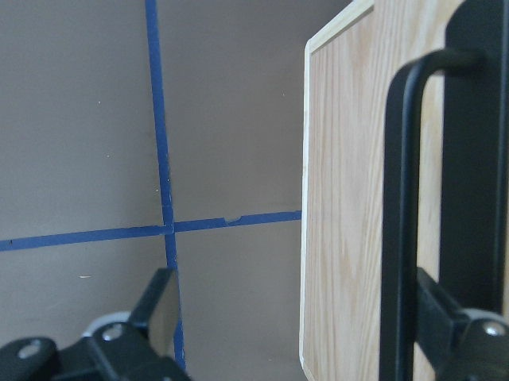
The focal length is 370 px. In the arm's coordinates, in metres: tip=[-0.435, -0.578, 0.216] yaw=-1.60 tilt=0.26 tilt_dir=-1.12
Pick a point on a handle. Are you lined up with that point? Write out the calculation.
Handle: pixel (398, 198)
Where the gripper would land: (229, 210)
Gap right in the image ≈ 0.032 m
Gap up in the image ≈ 0.037 m
Image right, in the arm's axes = (cos(yaw), sin(yaw)) = (cos(-1.60), sin(-1.60)) = (-0.029, -1.000)
Image up, in the arm's axes = (-sin(yaw), cos(yaw)) = (1.000, -0.029)
Move = gap right · image right + gap up · image up = 0.032 · (-0.029, -1.000) + 0.037 · (1.000, -0.029) = (0.036, -0.033) m
Target = tip + move = (-0.435, -0.578) + (0.036, -0.033) = (-0.399, -0.611) m
Distance to move = √(0.036² + (-0.033)²) = 0.049 m
Lined up (within 0.02 m)? 0.049 ≥ 0.02, so no
